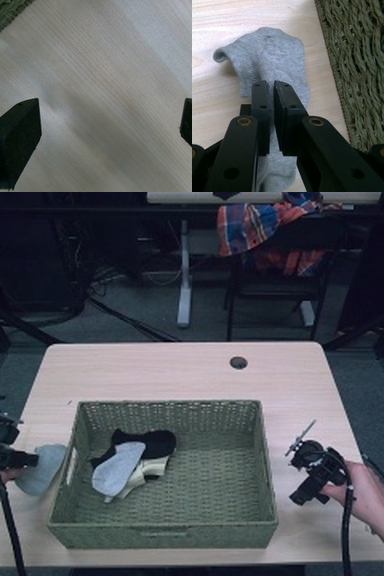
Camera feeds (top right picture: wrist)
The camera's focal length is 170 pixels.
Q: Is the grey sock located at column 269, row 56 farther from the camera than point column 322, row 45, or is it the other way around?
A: point column 322, row 45
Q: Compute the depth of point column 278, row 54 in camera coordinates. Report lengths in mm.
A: 143 millimetres
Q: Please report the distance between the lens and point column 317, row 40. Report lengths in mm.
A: 187 millimetres
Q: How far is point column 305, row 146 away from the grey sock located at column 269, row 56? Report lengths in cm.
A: 8.3 centimetres
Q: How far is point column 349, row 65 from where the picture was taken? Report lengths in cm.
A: 16.3 centimetres
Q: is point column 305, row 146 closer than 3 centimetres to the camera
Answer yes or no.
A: no
